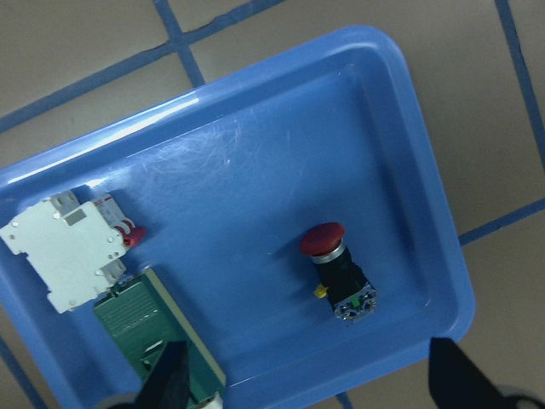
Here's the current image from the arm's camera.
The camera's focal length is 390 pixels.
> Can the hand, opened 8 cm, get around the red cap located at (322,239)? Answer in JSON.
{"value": true}
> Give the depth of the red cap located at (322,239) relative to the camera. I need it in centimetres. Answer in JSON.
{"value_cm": 29.5}
